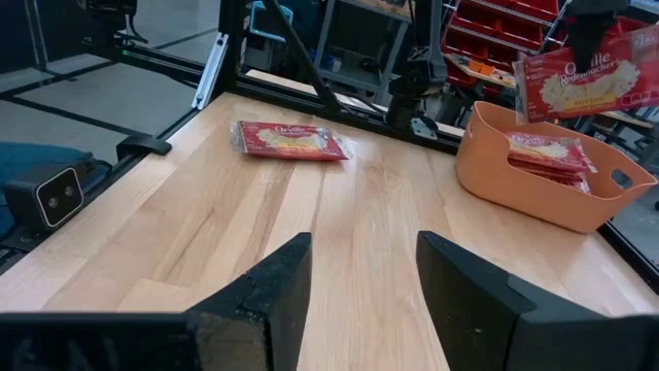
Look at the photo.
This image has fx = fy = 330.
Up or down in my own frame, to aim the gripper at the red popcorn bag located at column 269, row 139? Move down.
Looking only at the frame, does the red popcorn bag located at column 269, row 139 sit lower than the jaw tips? No.
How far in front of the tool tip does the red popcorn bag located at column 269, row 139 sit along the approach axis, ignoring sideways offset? About 39.8 cm, forward only.
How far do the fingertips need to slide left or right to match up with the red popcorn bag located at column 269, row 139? Close to 10.4 cm to the left.
